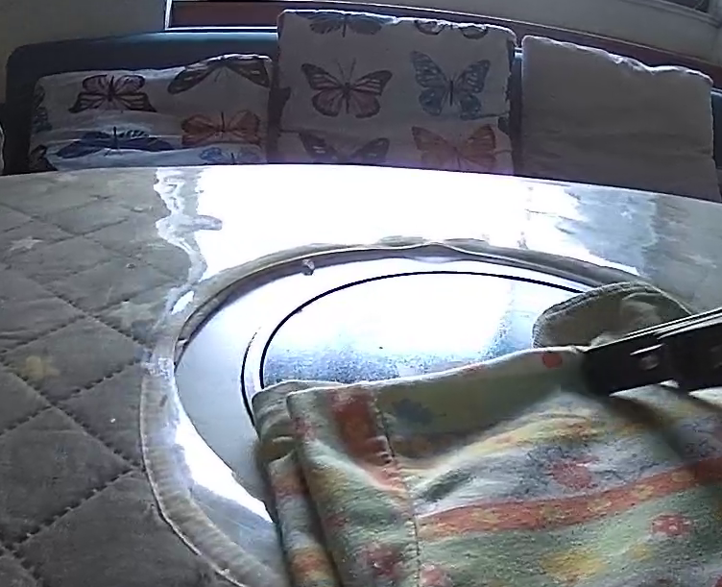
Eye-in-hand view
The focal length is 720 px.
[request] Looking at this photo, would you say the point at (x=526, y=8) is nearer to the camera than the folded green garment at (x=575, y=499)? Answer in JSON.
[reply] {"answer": false}
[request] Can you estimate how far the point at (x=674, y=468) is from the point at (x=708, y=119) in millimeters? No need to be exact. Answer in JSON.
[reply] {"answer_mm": 1994}
